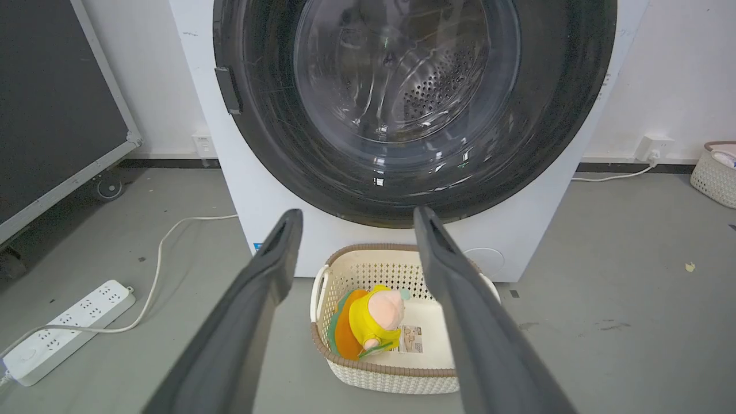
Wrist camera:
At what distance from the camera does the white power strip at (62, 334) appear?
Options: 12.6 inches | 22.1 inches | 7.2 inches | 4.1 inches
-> 22.1 inches
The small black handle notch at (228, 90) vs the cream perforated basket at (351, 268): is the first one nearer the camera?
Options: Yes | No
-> Yes
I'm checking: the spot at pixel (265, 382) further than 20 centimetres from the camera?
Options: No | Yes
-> Yes
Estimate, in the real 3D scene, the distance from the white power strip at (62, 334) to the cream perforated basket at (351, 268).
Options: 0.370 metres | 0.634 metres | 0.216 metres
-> 0.634 metres
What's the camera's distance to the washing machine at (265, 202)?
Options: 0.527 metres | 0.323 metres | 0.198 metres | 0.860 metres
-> 0.527 metres
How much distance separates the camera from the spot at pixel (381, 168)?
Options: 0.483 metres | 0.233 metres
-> 0.483 metres
